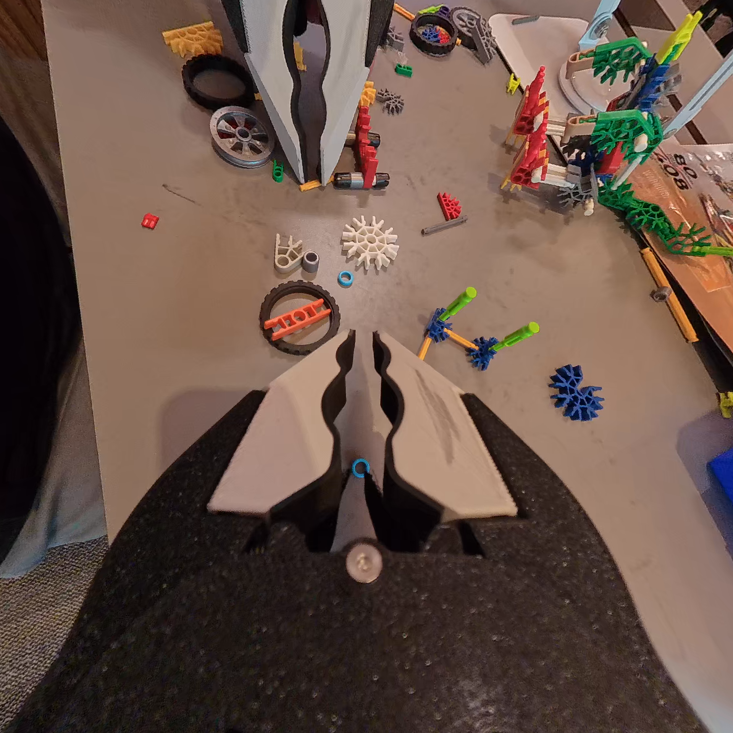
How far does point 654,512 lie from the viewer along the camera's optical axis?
19.8cm

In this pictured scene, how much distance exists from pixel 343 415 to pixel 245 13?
205 mm

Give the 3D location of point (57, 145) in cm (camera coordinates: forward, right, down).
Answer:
(26.9, -27.0, -19.3)

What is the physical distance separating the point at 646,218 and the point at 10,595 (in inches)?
47.96

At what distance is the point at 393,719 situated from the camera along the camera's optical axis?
37mm

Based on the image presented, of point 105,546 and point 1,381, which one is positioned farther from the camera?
point 105,546

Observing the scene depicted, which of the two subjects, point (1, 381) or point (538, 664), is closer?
point (538, 664)

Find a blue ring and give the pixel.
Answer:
(359, 468)

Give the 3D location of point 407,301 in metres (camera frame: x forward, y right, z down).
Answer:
(0.201, 0.027, -0.042)

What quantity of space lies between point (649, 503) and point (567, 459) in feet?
0.208

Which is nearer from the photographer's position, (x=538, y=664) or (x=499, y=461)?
(x=538, y=664)

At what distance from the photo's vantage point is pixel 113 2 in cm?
21.2

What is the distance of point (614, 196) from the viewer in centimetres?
26.5

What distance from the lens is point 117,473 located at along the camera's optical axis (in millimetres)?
139

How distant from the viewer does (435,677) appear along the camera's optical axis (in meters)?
0.040

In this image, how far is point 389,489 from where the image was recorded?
0.077m

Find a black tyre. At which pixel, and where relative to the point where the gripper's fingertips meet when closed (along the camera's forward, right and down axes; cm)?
(299, 317), offset (2.7, -4.0, -1.4)

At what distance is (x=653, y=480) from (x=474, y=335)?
153 mm

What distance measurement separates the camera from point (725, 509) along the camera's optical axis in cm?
21.1
